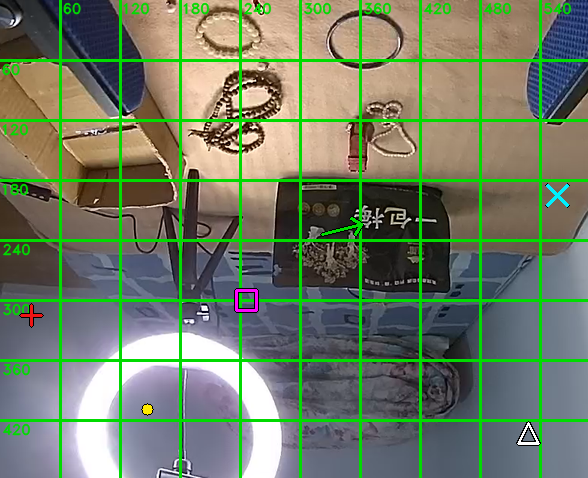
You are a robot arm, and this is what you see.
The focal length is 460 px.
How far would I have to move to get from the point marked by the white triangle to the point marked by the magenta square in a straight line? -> 71.9 cm
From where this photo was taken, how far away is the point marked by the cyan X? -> 60.3 cm
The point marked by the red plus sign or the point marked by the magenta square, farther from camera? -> the point marked by the red plus sign
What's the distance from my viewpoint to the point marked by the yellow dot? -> 53.9 cm
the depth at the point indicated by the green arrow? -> 60.7 cm
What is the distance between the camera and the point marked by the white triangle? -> 80.3 cm
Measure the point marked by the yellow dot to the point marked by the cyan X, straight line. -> 64.6 cm
